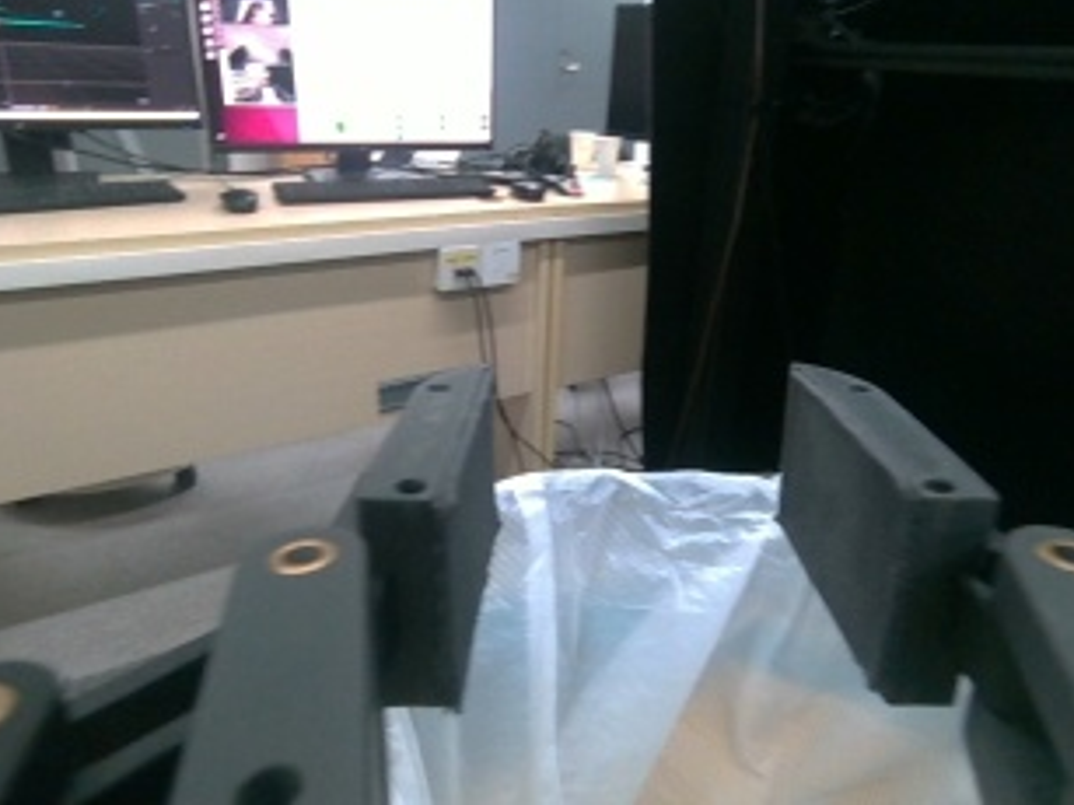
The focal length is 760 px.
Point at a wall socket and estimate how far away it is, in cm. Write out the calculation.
Location: (495, 257)
Edges: (437, 269), (518, 263)
Apparent size = √((518 - 437)² + (269 - 263)²) = 81 px
Actual size ≈ 16.5 cm
Depth = focal length × actual size / apparent size = 760 × 16.5 / 81 = 154.8 cm
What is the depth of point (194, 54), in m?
1.46
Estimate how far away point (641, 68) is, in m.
2.01
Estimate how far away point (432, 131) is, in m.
1.74
